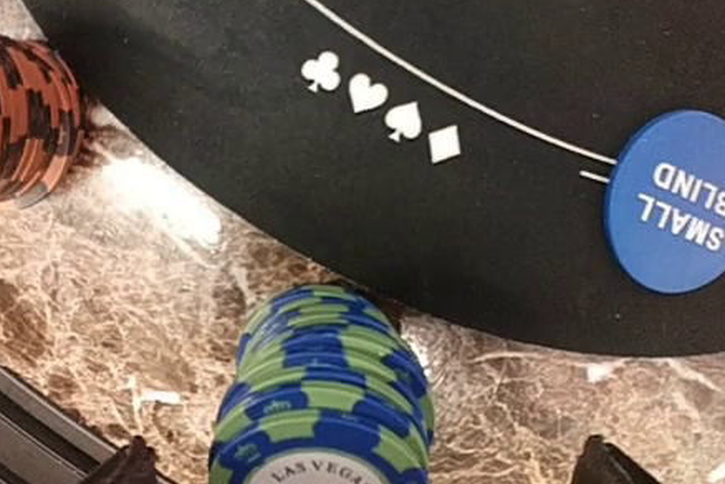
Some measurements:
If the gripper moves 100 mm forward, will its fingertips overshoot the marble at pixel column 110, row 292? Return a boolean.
true

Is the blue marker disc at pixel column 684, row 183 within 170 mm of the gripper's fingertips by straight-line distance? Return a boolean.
true

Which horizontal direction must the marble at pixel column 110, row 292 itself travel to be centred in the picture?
right

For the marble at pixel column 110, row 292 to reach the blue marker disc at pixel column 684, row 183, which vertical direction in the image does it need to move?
up

